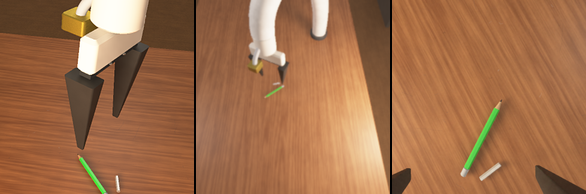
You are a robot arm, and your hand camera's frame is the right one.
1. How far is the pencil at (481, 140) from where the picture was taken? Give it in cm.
23.3 cm
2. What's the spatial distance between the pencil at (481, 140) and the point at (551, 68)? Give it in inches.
5.1 in
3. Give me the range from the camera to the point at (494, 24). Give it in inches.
9.6 in
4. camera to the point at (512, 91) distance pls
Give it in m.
0.241 m
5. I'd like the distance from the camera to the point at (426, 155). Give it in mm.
240 mm
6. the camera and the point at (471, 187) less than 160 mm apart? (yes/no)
no
